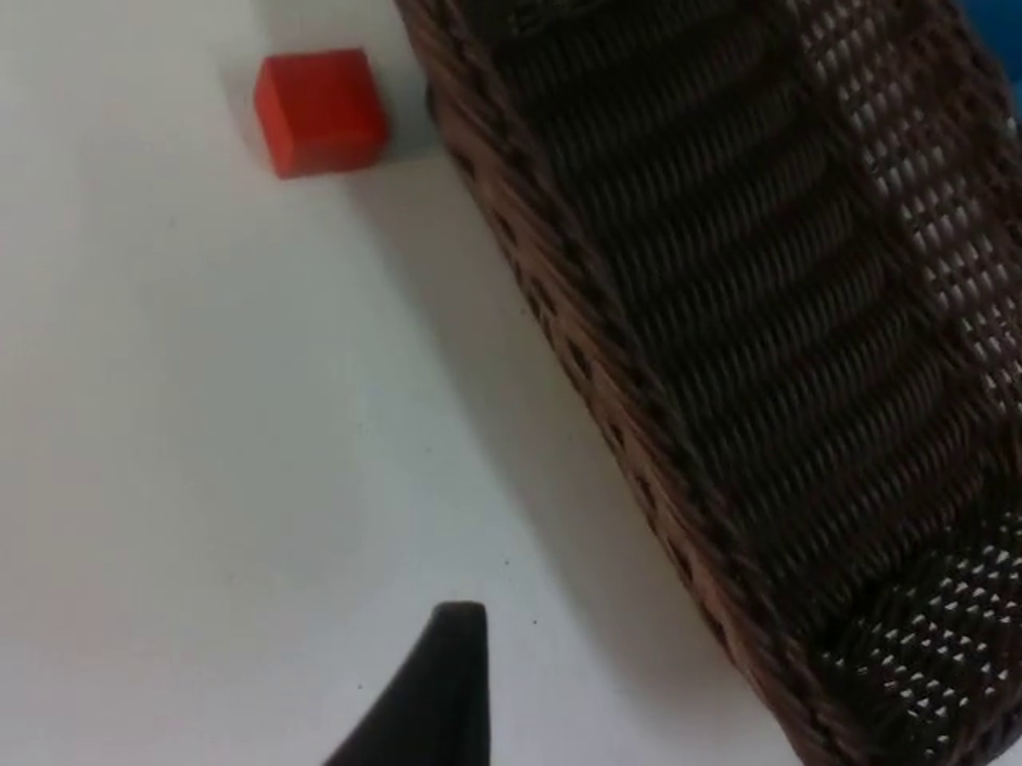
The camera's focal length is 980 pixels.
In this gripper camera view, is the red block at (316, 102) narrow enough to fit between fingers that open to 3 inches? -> Yes
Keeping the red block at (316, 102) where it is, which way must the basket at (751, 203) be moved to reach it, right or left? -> Left
